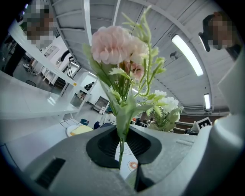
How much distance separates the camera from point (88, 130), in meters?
~0.301 meters
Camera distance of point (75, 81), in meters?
~1.133 meters
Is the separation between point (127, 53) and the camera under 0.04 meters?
no
